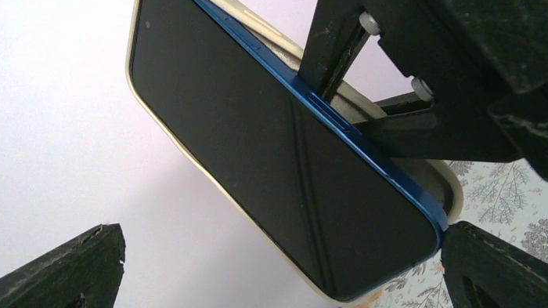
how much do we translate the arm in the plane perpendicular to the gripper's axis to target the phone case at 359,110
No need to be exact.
27 mm to the right, then 25 mm up

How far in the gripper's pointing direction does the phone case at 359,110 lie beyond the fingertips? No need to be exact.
around 35 mm

